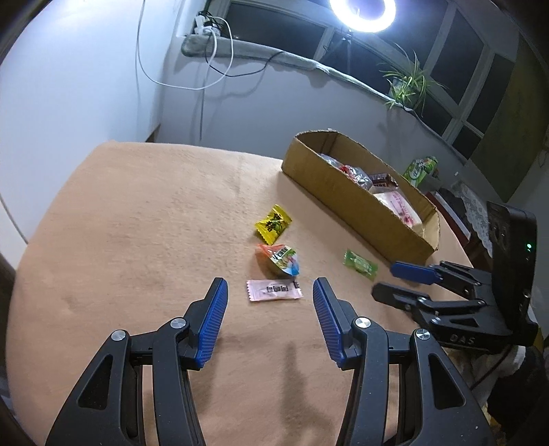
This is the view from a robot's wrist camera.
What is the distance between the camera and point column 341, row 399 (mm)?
126
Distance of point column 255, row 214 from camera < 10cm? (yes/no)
no
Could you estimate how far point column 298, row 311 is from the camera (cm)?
17.7
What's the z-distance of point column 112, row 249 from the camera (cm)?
15.7
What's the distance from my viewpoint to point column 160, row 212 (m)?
0.202
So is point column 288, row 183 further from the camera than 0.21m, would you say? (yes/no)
yes
